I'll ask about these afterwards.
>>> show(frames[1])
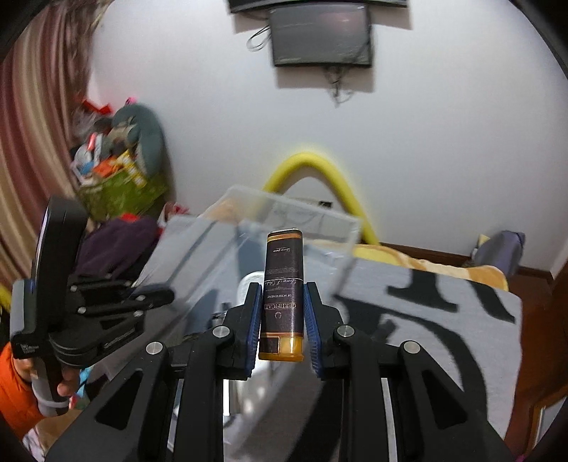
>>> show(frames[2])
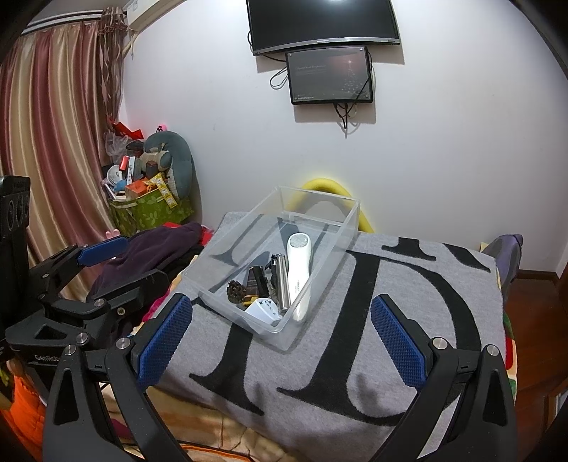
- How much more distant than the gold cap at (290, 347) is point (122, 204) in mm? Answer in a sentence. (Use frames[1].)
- Depth difference is 935 mm.
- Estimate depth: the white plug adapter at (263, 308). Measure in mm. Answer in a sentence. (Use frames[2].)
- It's about 252 mm away.
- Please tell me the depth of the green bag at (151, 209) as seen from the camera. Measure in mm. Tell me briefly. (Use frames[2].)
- 1221 mm.
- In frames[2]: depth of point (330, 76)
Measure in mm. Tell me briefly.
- 786 mm from the camera.
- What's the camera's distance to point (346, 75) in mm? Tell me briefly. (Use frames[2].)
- Estimated at 755 mm.
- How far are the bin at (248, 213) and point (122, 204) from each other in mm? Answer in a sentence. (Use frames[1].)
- It comes to 1151 mm.
